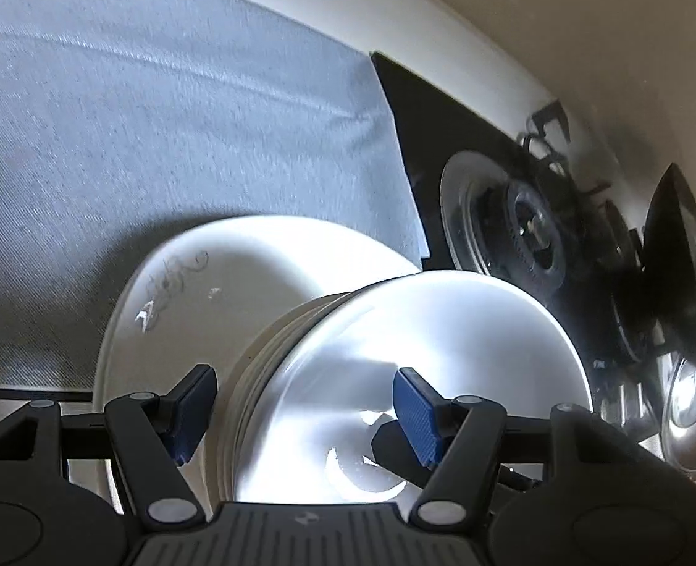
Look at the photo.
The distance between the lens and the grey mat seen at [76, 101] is 0.204 m.
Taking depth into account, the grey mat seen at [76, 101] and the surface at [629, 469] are 0.275 m apart.
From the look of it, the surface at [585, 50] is 0.503 m from the camera.
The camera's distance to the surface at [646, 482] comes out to 0.062 m.
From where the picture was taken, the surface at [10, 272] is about 0.164 m away.
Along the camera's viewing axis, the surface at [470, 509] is 0.063 m out.
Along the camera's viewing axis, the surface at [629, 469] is 0.066 m out.
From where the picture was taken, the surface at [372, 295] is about 0.140 m away.
